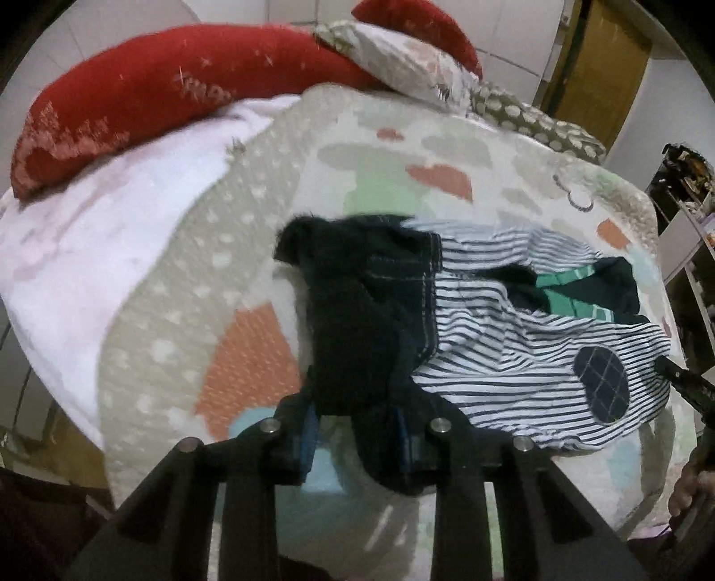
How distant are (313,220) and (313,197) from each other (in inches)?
4.12

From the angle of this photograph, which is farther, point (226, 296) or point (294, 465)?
point (226, 296)

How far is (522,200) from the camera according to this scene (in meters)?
0.321

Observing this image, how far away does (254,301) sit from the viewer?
19.0 centimetres

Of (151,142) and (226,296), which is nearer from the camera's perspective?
(226,296)

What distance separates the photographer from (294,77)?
1.419 ft

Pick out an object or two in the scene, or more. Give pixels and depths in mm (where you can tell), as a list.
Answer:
- wooden door [599, 58]
- pants [358, 340]: 129 mm
- white-pink blanket [112, 215]
- patterned quilt [250, 250]: 221 mm

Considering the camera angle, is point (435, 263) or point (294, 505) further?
point (435, 263)

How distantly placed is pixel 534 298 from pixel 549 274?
0.210 ft

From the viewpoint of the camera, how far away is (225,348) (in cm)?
16.1

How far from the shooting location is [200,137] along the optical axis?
0.367m

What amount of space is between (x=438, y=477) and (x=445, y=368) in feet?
0.335

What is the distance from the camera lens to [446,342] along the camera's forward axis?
159 mm

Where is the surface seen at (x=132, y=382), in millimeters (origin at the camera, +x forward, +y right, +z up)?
(131, -147, -54)

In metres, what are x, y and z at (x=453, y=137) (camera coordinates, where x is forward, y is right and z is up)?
(0.394, 0.170, 0.281)

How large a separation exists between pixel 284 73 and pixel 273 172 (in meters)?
0.357

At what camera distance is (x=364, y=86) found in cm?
52.1

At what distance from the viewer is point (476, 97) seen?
0.521 m
